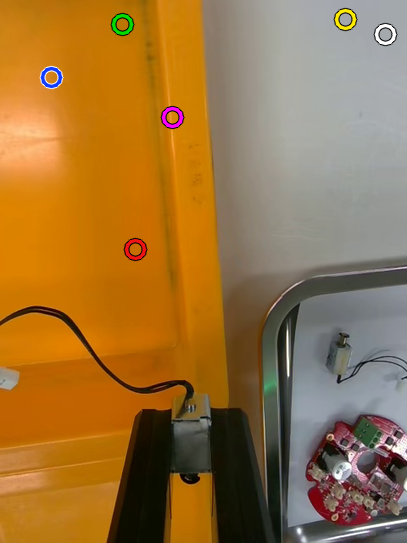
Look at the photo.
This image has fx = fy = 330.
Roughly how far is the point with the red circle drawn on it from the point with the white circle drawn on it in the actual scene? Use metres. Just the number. 0.187
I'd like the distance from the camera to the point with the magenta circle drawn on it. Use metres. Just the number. 0.124
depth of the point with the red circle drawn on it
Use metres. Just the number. 0.202
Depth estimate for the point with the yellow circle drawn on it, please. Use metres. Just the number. 0.181
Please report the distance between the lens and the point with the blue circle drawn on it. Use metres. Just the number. 0.174
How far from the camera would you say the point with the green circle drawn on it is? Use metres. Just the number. 0.171
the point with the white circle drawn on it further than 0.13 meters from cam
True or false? true
